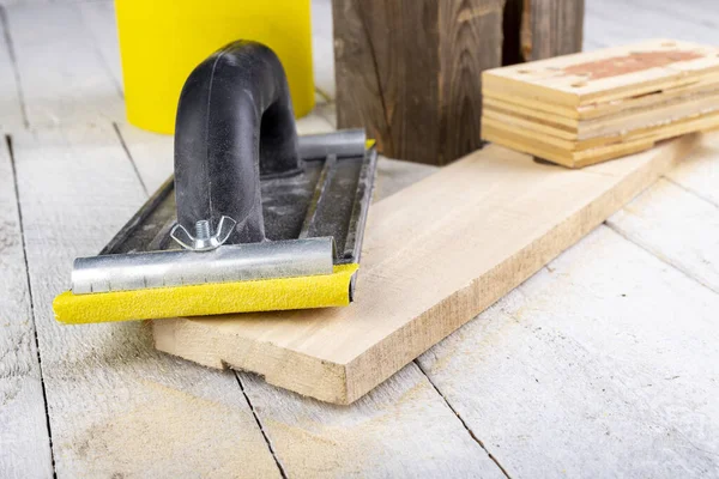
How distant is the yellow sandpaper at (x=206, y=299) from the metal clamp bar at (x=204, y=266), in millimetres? Around 14 mm.
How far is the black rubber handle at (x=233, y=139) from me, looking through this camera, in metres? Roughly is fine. Around 0.59 m.
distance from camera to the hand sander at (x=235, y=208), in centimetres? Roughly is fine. Around 58 cm.
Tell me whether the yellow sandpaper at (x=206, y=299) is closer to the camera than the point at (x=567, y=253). Yes.
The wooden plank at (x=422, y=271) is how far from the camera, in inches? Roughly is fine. Around 24 in.
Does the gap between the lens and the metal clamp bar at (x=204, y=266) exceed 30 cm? Yes.
